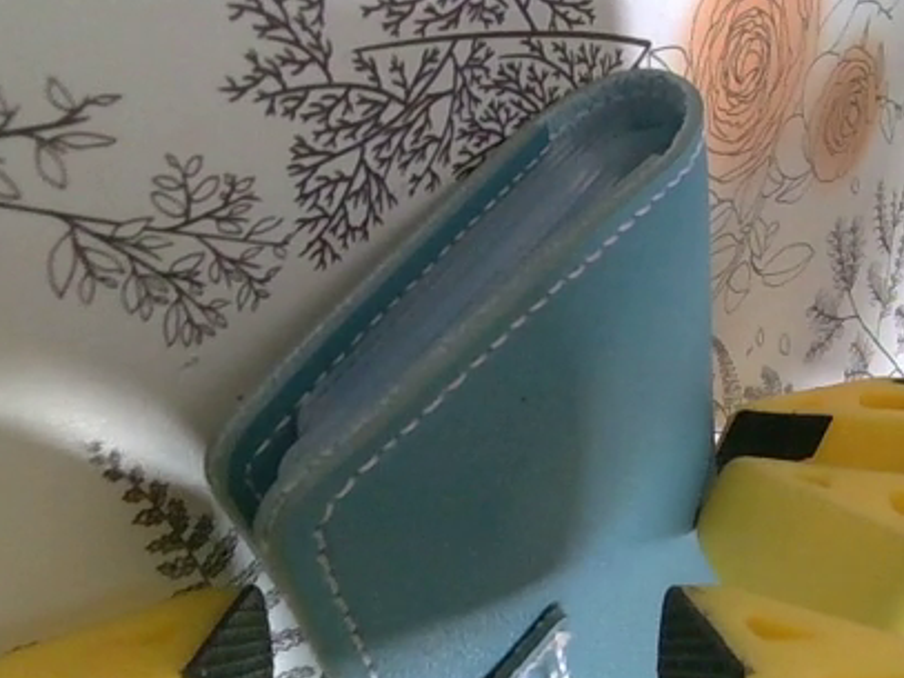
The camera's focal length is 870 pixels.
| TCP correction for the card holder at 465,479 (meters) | left: 0.000, then up: 0.019 |
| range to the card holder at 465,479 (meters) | 0.087 |
